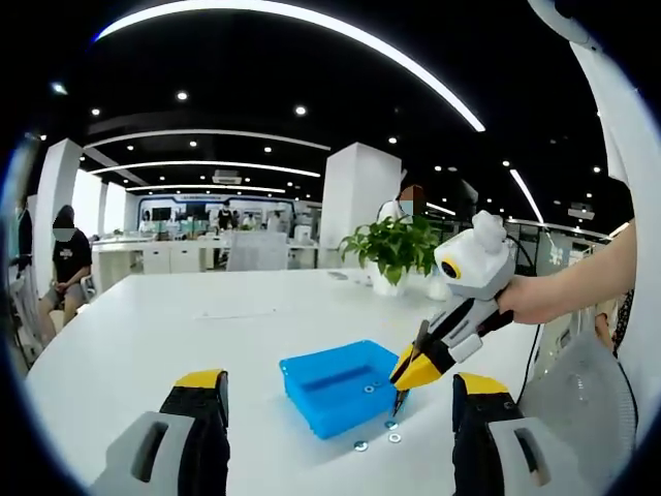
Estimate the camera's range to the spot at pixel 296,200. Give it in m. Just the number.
5.135
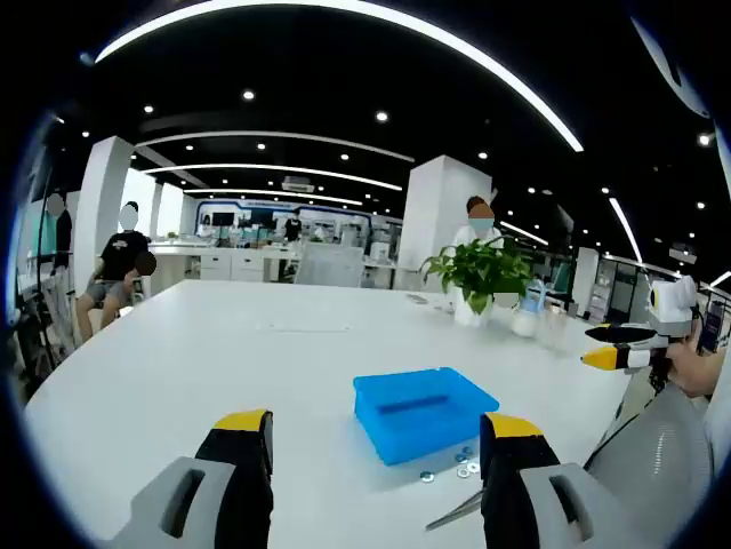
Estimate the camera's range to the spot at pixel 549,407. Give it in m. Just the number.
0.334
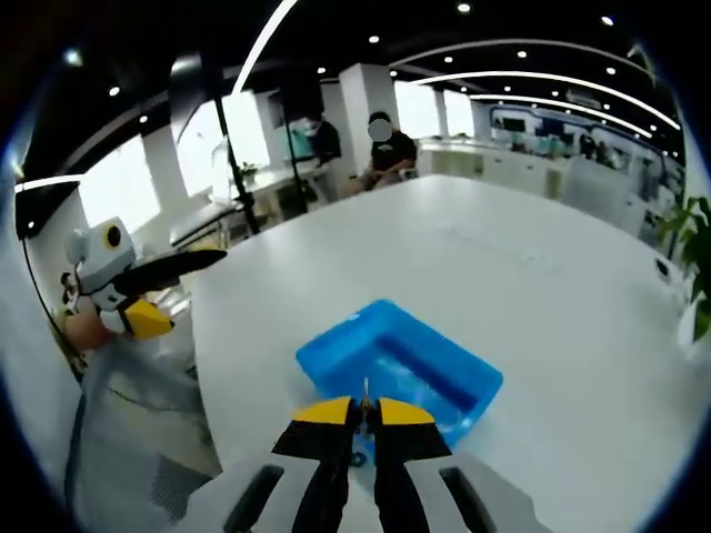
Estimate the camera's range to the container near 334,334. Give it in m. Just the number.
0.249
